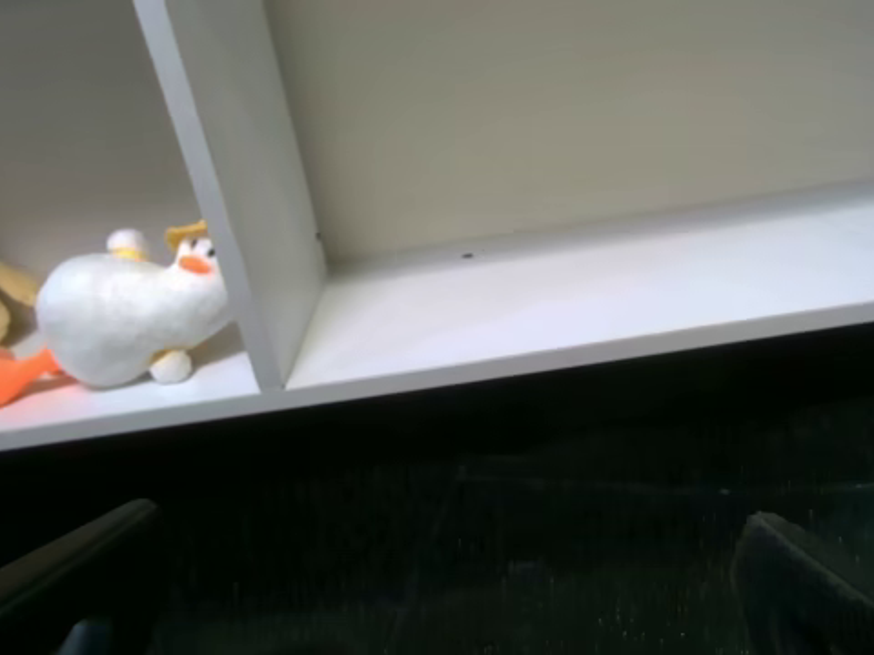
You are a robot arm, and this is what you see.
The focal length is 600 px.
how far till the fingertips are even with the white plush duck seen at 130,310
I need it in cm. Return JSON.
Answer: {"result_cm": 22.4}
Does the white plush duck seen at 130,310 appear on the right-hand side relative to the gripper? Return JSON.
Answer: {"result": false}
